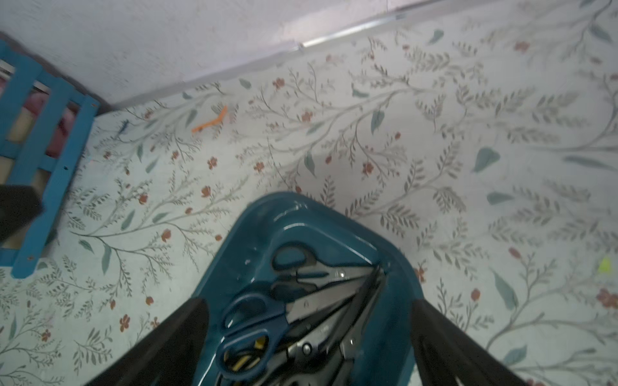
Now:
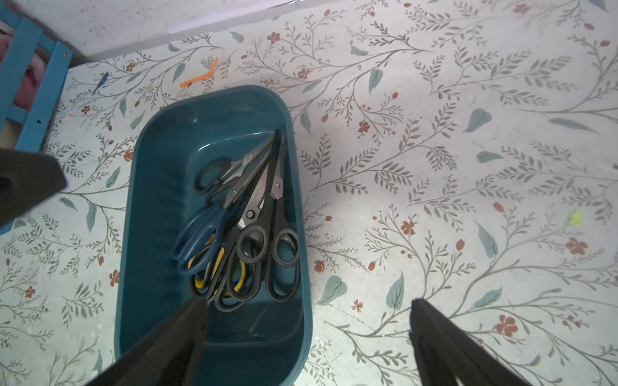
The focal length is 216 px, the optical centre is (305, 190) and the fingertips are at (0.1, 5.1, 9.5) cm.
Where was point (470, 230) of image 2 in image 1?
[485, 278]
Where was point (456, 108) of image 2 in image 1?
[461, 148]
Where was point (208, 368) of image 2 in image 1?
out of view
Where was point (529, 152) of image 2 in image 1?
[544, 192]
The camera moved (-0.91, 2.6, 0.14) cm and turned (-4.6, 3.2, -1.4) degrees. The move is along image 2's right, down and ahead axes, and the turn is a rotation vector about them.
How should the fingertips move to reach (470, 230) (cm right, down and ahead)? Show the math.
Match in image 1: (485, 278)
Lens distortion: small, but non-square pixels can throw off triangulation
Depth by eye ≈ 20.9 cm
Right of the camera ≈ 15.9 cm
Down from the camera ≈ 3.6 cm
From the fingertips = (right, down, depth) − fingertips = (15.9, 3.6, 20.9) − (0.1, 5.1, 9.5) = (15.8, -1.5, 11.4) cm
Between the fingers? no
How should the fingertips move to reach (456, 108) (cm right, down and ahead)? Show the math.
Match in image 1: (461, 148)
Lens distortion: small, but non-square pixels can throw off triangulation
Depth by eye ≈ 23.8 cm
Right of the camera ≈ 16.6 cm
Down from the camera ≈ -8.4 cm
From the fingertips = (right, down, depth) − fingertips = (16.6, -8.4, 23.8) − (0.1, 5.1, 9.5) = (16.5, -13.5, 14.3) cm
Between the fingers? no
